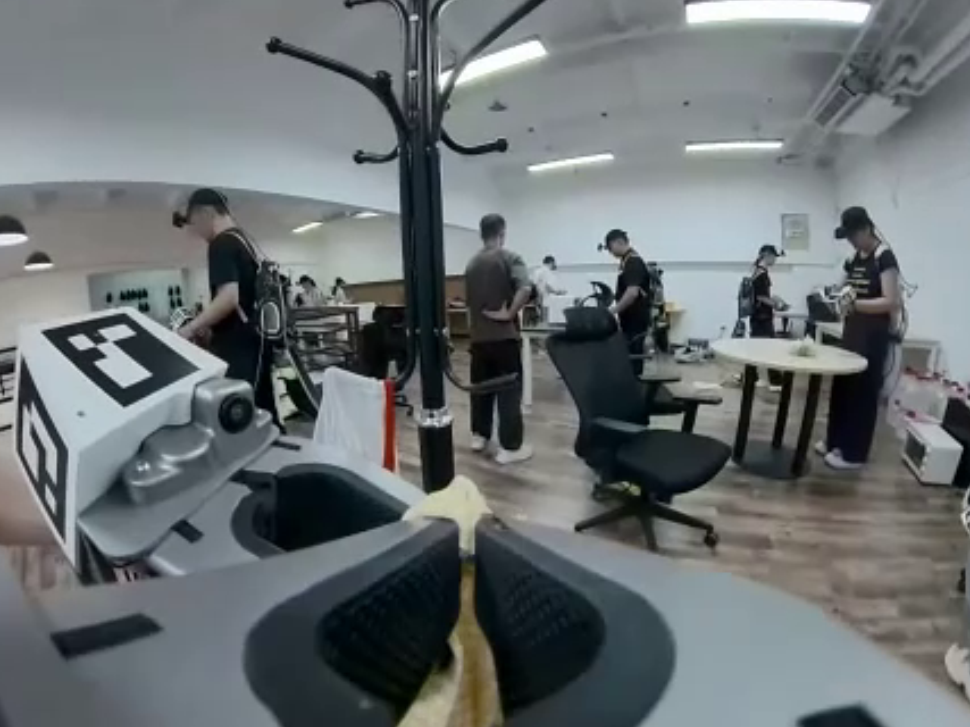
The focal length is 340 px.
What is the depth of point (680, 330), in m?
5.04
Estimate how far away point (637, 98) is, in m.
3.38
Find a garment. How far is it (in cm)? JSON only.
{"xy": [496, 271], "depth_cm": 198.4}
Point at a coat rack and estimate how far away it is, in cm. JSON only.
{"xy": [416, 119], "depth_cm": 38.9}
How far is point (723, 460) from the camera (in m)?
1.18
